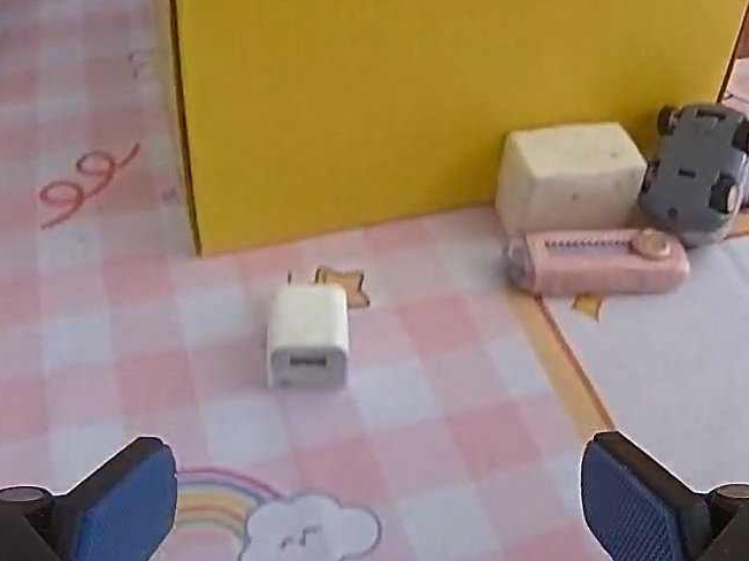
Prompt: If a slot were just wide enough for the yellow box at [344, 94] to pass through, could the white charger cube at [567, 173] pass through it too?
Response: yes

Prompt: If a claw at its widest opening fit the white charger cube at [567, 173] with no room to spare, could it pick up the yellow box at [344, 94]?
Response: no

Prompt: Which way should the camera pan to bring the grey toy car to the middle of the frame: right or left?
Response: right

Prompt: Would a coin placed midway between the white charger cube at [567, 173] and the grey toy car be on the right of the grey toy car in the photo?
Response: no

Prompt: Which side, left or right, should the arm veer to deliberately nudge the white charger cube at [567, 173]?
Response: right

